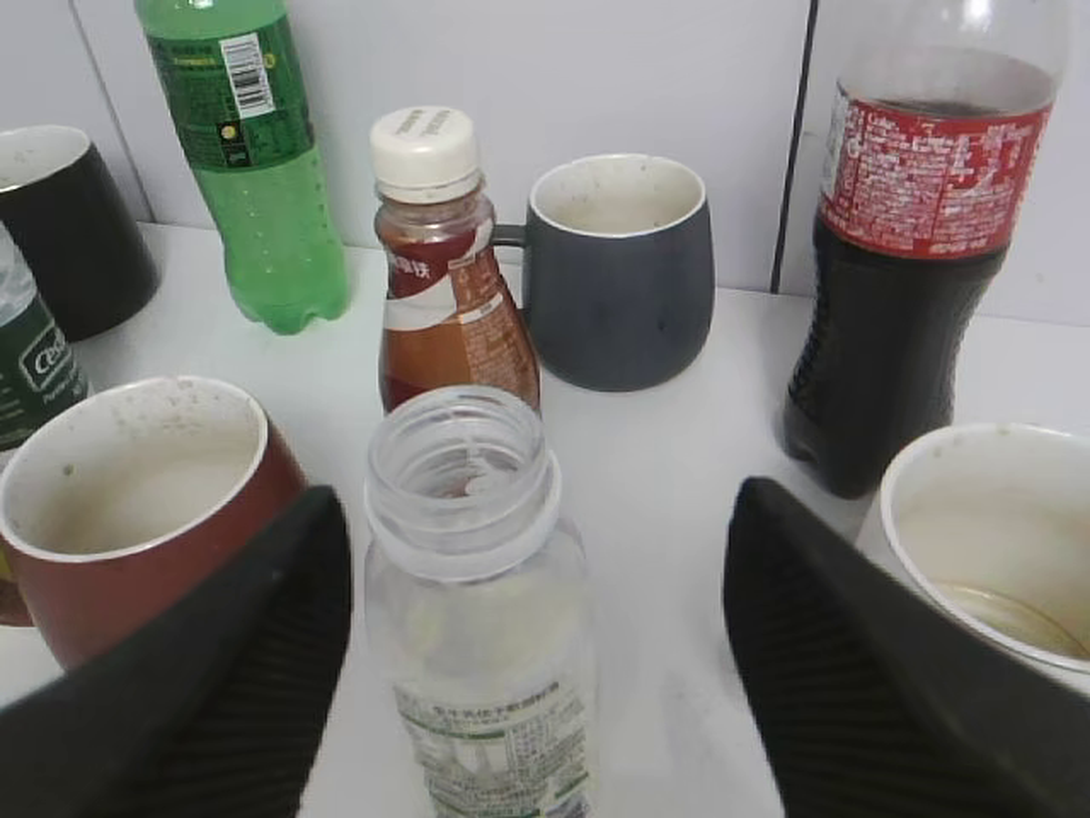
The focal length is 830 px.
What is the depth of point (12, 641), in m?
0.30
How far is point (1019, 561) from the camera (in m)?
0.26
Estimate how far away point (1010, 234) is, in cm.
25.5
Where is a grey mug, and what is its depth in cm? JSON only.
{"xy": [617, 268], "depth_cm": 33.3}
